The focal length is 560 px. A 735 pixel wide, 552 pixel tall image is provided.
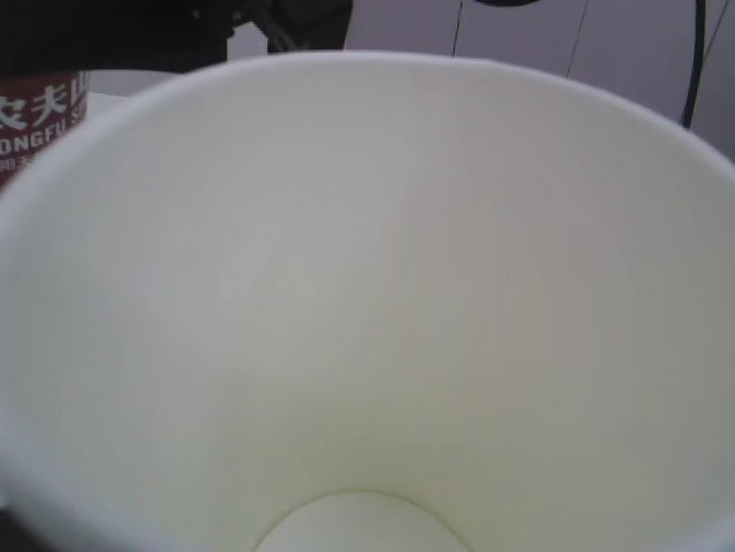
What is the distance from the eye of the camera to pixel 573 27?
3.725 feet

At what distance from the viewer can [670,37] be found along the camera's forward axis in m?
1.12

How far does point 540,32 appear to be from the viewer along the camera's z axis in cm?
114.5

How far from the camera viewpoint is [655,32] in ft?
3.69

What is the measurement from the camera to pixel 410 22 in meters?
1.17

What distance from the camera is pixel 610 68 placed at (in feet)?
3.76
